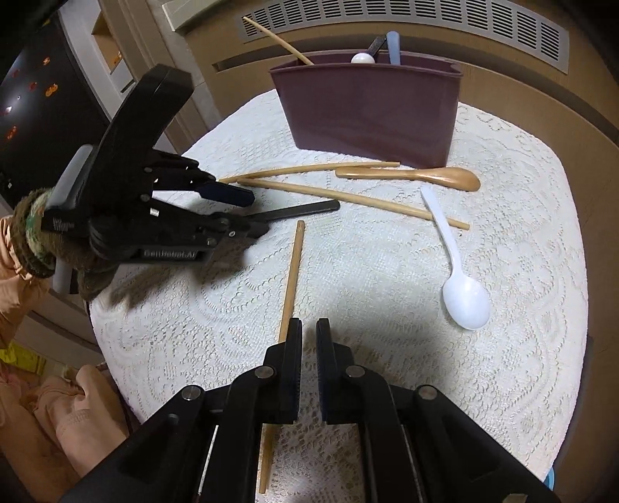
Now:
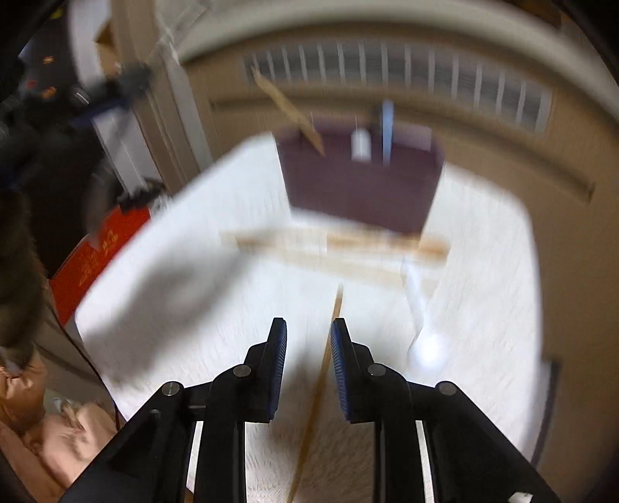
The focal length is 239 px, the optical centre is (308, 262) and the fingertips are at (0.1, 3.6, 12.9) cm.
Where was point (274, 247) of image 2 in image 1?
[276, 184]
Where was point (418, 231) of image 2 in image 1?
[441, 159]
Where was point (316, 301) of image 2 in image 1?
[330, 243]
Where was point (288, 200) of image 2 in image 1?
[293, 139]
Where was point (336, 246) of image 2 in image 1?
[347, 179]
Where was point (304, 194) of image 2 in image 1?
[308, 129]
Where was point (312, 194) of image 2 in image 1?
[316, 128]
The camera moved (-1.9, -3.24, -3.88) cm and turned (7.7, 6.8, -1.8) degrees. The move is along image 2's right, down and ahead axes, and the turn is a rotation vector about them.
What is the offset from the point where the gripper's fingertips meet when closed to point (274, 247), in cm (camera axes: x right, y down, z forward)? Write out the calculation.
In image 1: (276, 184)
Lens distortion: too large to triangulate
Depth ~ 27.9 cm
Right of the camera = (x - centre x) * depth / focal length = (274 - 308) * 27.9 / 239 = -4.0 cm
Down from the camera = (y - centre y) * depth / focal length = (247 - 262) * 27.9 / 239 = -1.8 cm
From the fingertips = (right, down, depth) - fingertips = (-4.0, -1.8, 27.9) - (0.1, 3.6, 12.9) = (-4.1, -5.4, 15.0) cm
Between the fingers? no
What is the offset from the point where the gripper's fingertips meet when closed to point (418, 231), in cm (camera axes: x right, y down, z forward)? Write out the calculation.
In image 1: (441, 159)
Lens distortion: too large to triangulate
Depth ~ 24.9 cm
Right of the camera ~ 12.5 cm
Down from the camera ~ -3.6 cm
From the fingertips = (right, down, depth) - fingertips = (12.5, -3.6, 24.9) - (0.1, 3.6, 12.9) = (12.4, -7.2, 12.0) cm
Between the fingers? no
